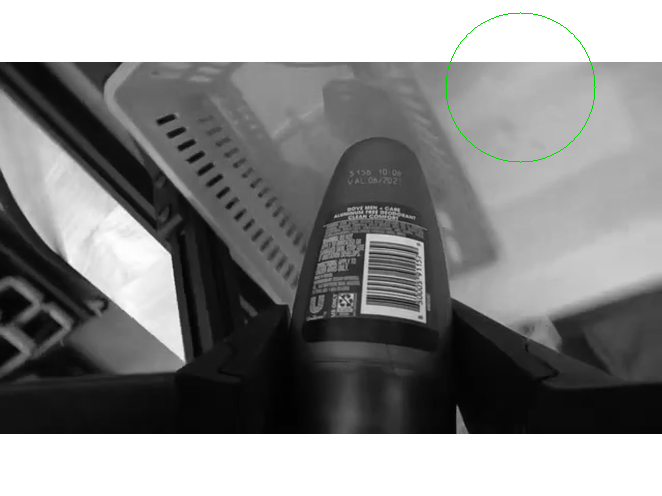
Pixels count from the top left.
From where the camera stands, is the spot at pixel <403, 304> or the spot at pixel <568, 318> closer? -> spot at pixel <403, 304>
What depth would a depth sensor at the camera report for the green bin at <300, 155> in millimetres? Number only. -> 191
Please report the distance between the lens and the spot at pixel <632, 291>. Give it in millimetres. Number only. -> 200
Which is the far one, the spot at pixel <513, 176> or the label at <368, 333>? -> spot at pixel <513, 176>
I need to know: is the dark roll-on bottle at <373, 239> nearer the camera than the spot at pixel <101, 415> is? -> no
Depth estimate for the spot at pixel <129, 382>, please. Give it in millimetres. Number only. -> 36
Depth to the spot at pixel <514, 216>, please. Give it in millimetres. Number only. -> 194
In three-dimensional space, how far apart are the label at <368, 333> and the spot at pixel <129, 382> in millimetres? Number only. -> 47
